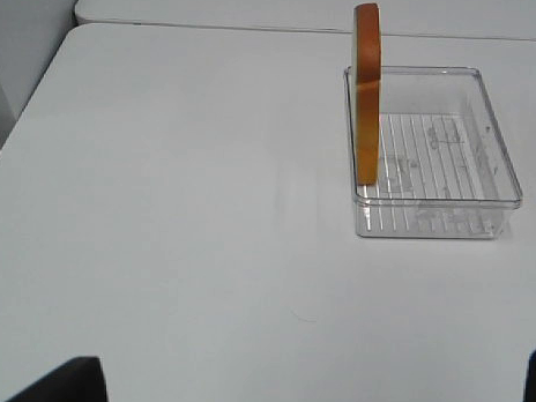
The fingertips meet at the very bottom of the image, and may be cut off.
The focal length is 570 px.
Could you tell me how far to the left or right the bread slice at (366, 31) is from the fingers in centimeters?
Right by 4.7 centimetres
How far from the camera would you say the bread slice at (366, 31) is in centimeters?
45.3 centimetres
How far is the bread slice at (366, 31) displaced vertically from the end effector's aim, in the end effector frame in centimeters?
Up by 6.9 centimetres
